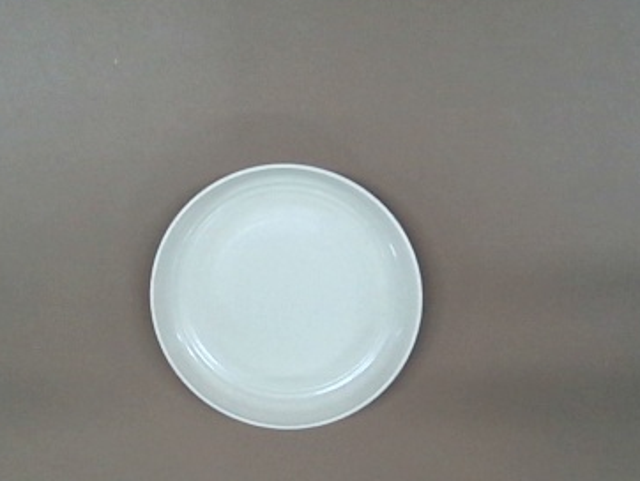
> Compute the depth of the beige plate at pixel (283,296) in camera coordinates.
approx. 0.516 m
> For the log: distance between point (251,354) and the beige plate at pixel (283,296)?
approx. 0.053 m
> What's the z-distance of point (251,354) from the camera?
approx. 0.523 m
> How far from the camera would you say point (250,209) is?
approx. 0.504 m
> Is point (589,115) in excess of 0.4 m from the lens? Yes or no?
yes
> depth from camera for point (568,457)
approx. 0.530 m
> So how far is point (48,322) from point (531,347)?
approx. 0.376 m
